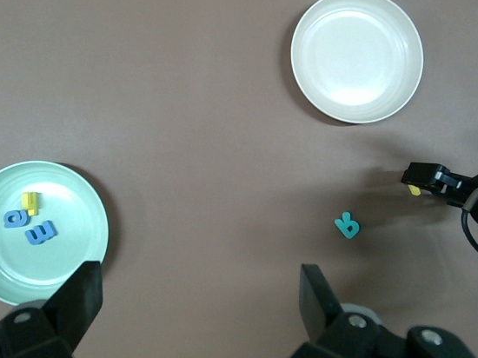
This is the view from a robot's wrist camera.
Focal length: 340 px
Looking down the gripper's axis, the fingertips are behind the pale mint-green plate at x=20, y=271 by 30 cm.
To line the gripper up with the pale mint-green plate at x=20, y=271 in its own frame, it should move 28 cm to the left and 13 cm down.
